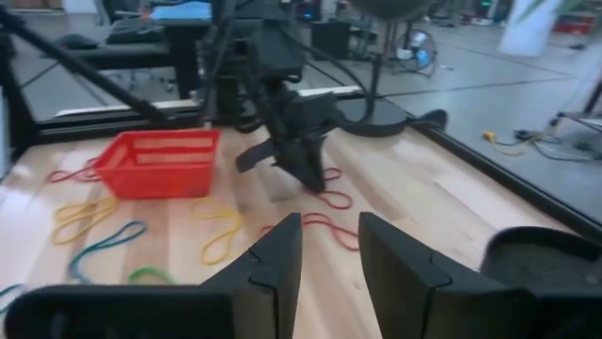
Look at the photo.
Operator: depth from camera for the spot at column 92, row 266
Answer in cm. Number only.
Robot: 32.1
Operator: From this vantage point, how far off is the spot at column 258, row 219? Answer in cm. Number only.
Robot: 39.4
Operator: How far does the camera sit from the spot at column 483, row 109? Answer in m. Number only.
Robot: 3.277
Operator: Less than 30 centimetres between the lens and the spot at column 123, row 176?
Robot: Nope
